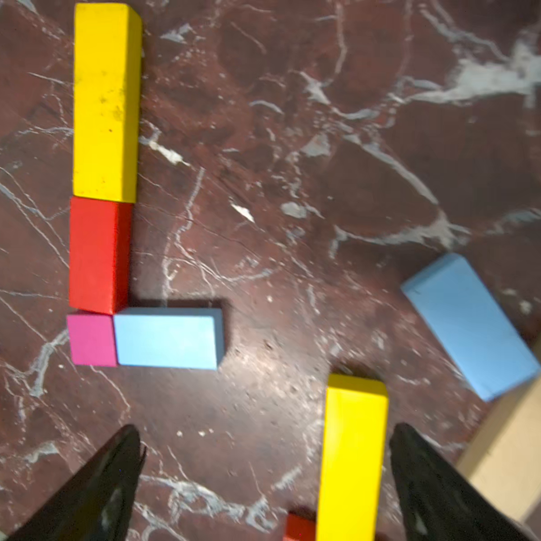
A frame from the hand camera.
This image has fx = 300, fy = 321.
* **the tan bar @ (539, 422) horizontal side vs hand:** right
* **forward distance from the fingertips along the gripper's pointing direction to the tan bar @ (539, 422) (cm):** 3
